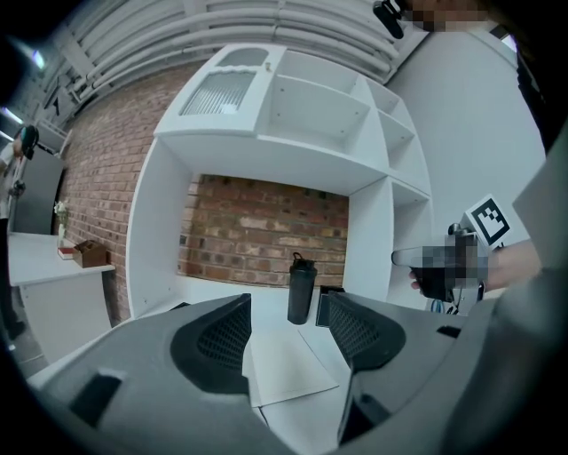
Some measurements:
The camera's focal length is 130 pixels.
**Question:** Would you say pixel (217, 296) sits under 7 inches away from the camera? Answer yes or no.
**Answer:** No.

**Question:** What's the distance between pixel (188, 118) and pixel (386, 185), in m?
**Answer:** 0.594 metres

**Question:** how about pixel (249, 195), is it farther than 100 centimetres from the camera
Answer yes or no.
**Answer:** No.

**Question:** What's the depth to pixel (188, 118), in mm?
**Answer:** Estimated at 241 millimetres.

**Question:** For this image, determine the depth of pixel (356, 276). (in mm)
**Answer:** Close to 451 millimetres.

